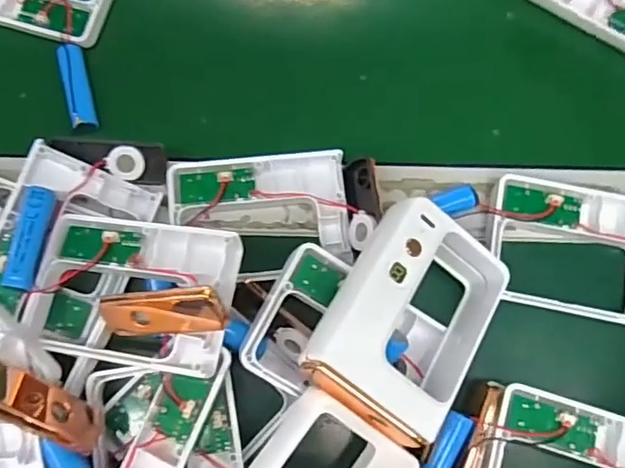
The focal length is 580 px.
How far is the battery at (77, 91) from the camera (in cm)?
32.8
